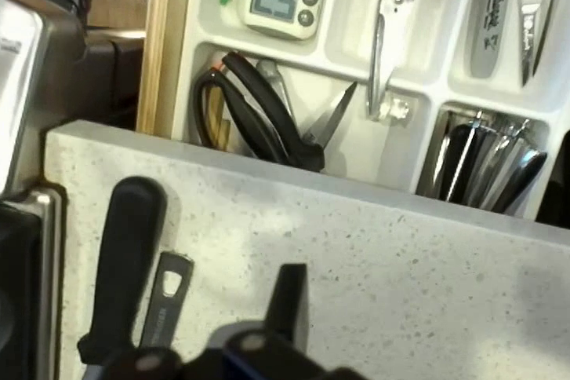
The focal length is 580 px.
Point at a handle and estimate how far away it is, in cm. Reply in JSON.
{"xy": [136, 210], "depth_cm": 34.7}
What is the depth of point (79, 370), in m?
0.40
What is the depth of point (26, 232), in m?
0.34
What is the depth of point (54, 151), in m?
0.35
